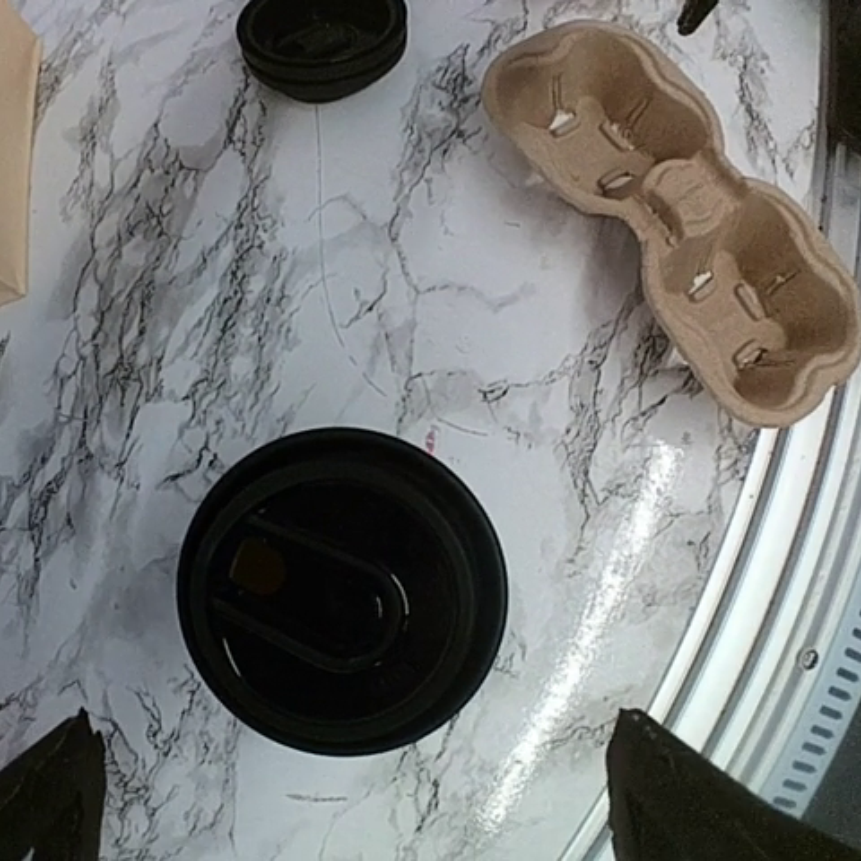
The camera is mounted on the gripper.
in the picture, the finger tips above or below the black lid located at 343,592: Below.
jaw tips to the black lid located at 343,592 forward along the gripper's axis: 53 mm.
